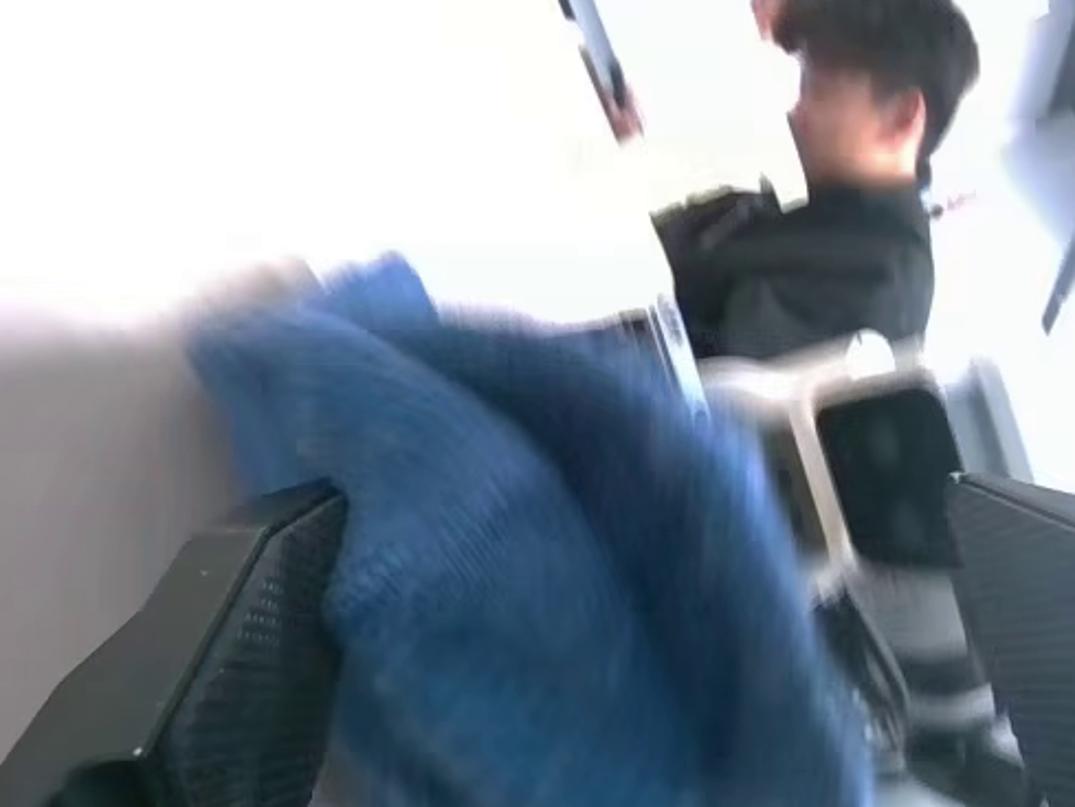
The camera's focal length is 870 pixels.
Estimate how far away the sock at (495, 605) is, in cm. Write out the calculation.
True span: about 5.1 cm
Opposite edges: (344, 663), (774, 501)
Span in the image = sqrt((774 - 344)^2 + (663 - 501)^2) = 460 px
Distance from the camera = focal length * true span / span in the image = 870 * 5.1 / 460 = 9.6 cm
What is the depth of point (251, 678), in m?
0.070
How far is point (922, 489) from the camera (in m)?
0.158
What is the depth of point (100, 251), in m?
0.113
